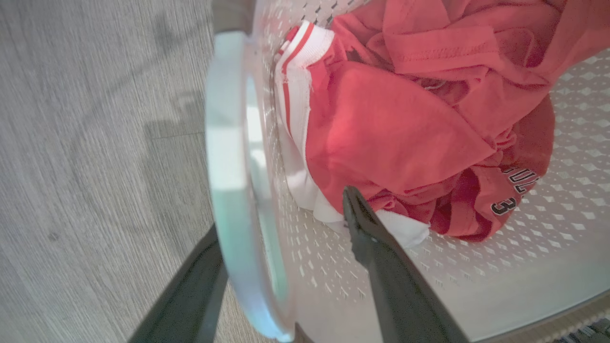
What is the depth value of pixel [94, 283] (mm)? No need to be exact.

250 millimetres

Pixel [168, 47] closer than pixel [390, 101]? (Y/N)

N

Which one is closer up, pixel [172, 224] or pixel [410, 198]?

Pixel [410, 198]

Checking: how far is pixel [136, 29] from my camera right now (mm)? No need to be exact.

191 millimetres

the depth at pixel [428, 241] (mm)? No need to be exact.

191 millimetres

